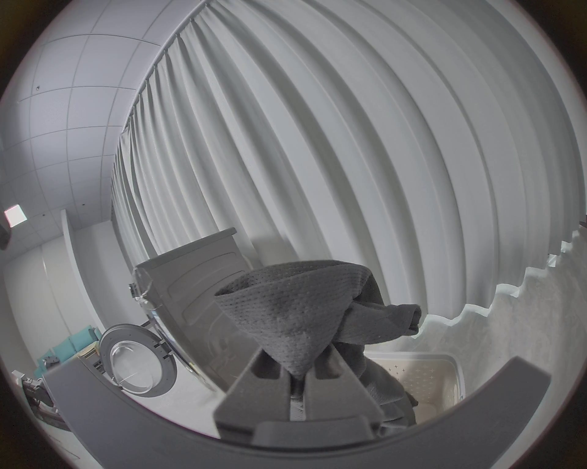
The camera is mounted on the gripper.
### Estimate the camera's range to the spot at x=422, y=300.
572 mm

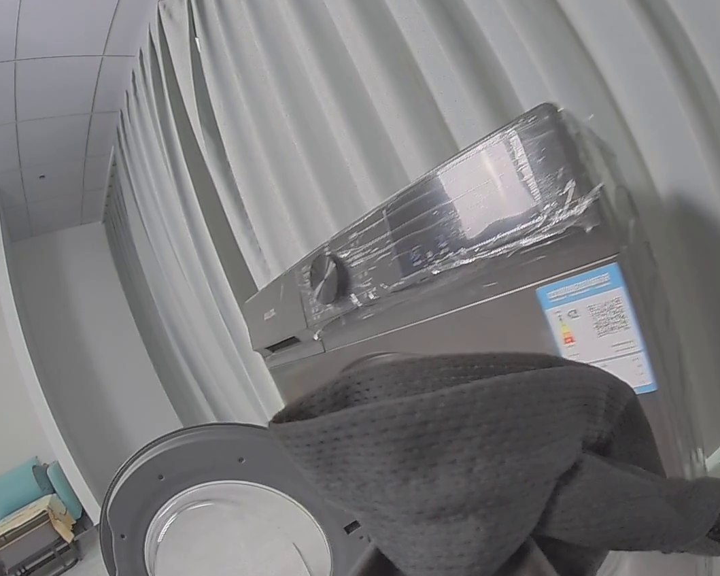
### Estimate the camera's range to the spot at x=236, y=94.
1402 mm

